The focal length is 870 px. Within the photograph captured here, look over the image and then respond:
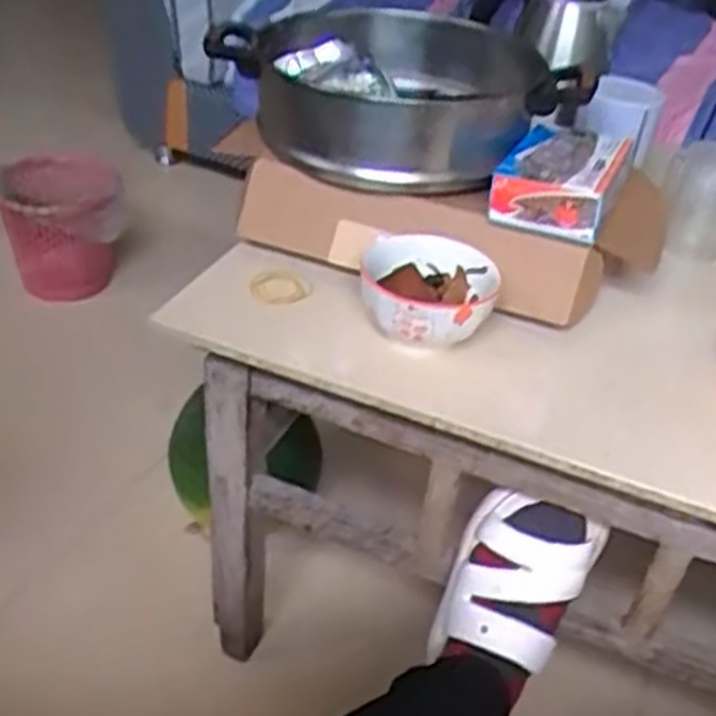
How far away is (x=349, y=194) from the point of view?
3.084 ft

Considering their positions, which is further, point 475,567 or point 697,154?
point 697,154

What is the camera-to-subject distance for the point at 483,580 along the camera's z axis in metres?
0.81

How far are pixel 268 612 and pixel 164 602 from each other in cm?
17.6

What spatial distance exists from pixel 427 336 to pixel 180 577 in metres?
0.71

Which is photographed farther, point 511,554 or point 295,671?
point 295,671

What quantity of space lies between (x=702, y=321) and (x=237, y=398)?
0.58m

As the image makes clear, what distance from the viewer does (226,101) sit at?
2507 millimetres

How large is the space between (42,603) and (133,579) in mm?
137

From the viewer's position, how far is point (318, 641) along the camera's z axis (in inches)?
49.40

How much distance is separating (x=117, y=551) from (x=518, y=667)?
0.78 metres

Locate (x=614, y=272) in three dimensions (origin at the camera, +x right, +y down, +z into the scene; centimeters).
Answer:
(33.5, -11.2, 113.3)

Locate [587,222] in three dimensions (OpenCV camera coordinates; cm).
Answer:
(22.5, -13.3, 84.7)

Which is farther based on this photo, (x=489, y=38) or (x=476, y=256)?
(x=489, y=38)

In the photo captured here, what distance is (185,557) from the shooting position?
4.354 ft

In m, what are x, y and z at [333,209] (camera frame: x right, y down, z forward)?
(-0.027, -0.165, 0.966)

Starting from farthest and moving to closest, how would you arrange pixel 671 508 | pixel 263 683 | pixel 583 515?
pixel 263 683
pixel 583 515
pixel 671 508

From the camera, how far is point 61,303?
5.745 ft

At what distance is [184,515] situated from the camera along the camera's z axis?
4.357ft

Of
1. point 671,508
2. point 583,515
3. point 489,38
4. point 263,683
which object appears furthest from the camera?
point 263,683

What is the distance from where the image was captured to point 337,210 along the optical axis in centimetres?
96.7

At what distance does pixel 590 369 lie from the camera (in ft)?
2.57

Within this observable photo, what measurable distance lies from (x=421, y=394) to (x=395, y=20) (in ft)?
1.71
